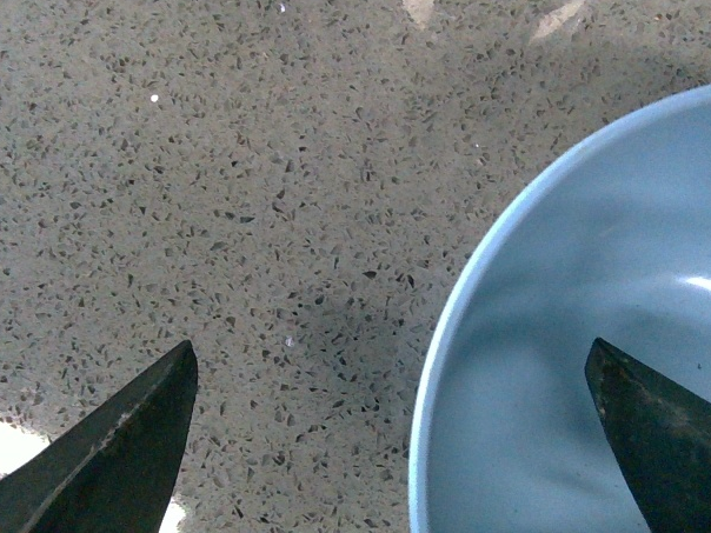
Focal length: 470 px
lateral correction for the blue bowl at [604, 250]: right
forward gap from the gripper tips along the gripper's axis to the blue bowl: 2.3 centimetres
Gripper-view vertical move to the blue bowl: up
